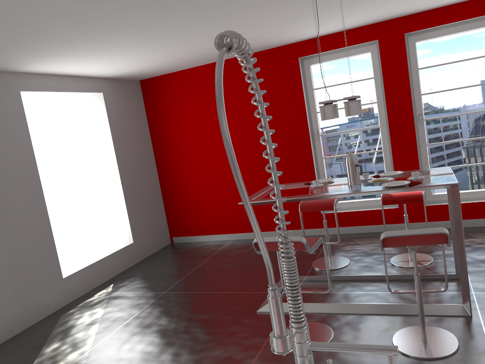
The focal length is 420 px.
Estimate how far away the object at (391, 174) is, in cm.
372.7
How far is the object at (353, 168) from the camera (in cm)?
356.2
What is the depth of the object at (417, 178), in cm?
334.4
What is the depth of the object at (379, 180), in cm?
348.9
